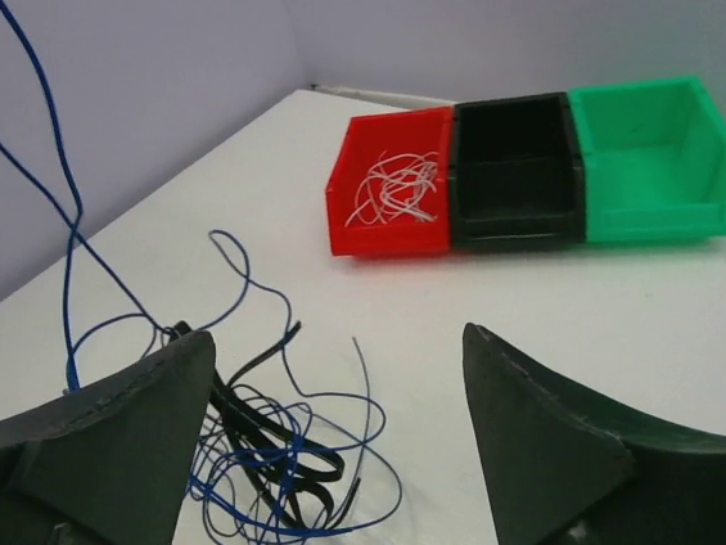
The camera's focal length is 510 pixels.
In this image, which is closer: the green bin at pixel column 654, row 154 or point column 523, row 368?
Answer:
Point column 523, row 368 is closer.
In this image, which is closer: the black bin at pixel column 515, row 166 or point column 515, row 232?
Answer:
Point column 515, row 232 is closer.
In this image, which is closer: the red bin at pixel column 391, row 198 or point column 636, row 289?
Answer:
Point column 636, row 289 is closer.
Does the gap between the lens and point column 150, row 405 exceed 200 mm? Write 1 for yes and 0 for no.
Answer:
0
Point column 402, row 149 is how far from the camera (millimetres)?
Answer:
608 mm or so.
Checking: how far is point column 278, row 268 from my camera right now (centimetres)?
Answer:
56.2 cm, roughly.
